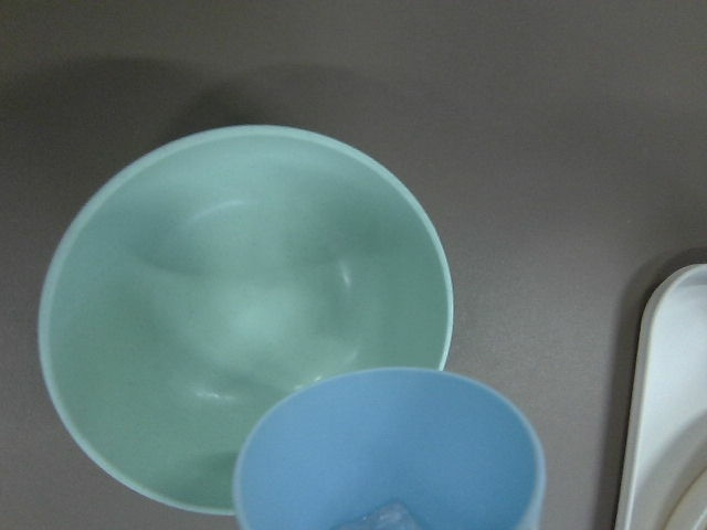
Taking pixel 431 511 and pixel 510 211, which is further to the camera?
pixel 510 211

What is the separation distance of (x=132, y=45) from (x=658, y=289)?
0.932 ft

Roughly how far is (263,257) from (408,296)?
0.205ft

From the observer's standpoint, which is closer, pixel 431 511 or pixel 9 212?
pixel 431 511

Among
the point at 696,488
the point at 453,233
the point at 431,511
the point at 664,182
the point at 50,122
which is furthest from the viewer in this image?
the point at 696,488

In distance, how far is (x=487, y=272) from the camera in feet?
0.828

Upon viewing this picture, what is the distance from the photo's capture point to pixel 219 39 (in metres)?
0.201

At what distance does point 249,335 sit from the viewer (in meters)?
0.219

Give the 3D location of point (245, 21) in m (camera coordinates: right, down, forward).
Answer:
(-0.043, -0.097, 0.202)

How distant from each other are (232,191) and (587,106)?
0.580ft

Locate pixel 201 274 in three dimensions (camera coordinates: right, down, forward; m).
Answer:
(-0.062, 0.003, 0.209)

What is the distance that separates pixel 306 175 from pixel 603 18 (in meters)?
0.169

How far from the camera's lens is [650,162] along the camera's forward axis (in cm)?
26.9

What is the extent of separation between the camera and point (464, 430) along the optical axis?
16.7 centimetres

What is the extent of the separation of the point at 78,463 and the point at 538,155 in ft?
0.814

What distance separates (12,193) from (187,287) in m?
0.071

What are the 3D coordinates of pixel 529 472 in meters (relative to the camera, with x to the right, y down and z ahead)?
(0.056, 0.066, 0.165)

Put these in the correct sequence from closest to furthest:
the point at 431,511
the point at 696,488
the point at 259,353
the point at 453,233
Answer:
the point at 431,511 → the point at 259,353 → the point at 453,233 → the point at 696,488

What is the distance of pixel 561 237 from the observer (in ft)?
0.856

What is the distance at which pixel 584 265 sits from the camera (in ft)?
0.880

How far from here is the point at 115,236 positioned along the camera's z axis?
0.182 meters

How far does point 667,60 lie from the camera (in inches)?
10.28

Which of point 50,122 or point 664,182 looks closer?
point 50,122
